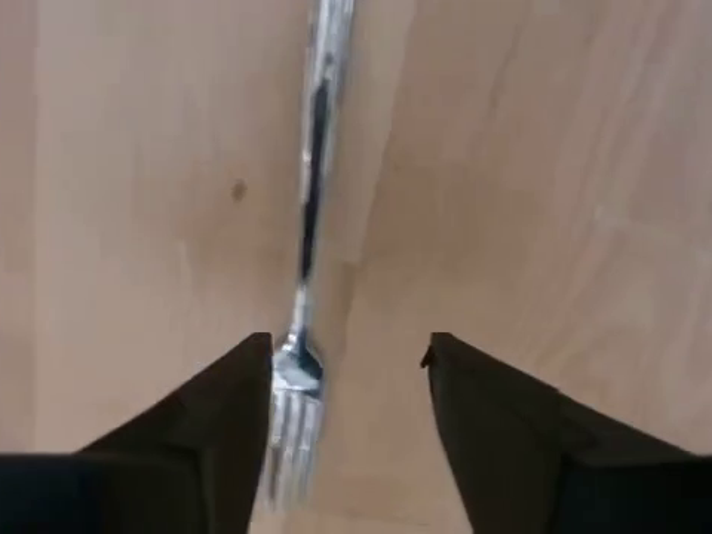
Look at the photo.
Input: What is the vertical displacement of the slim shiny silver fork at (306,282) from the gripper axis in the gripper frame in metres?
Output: Target offset 0.004 m up.
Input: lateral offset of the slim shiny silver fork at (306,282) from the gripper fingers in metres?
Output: I'd say 0.013 m left.
